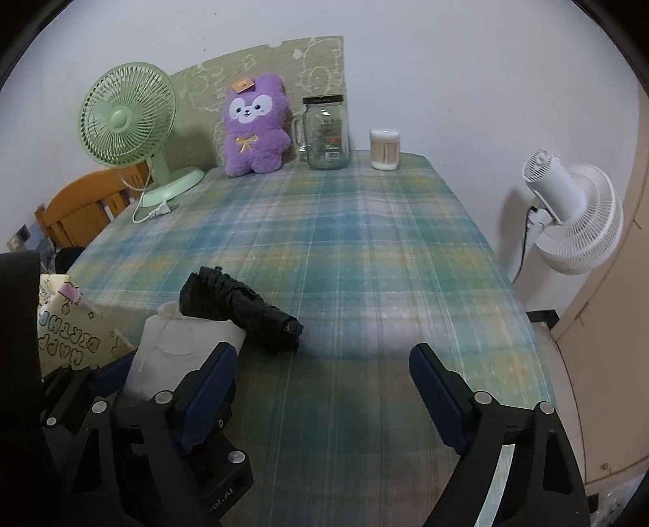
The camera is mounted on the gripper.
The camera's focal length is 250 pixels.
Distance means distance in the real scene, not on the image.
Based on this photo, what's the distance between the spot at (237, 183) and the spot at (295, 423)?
Close to 16.9 inches.
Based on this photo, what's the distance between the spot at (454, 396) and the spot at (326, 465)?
Close to 3.6 inches.
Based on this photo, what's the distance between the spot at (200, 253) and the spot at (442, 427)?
Close to 11.6 inches.
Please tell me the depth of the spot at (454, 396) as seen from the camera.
Approximately 2.8 inches.
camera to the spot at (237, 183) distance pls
Looks like 17.1 inches.
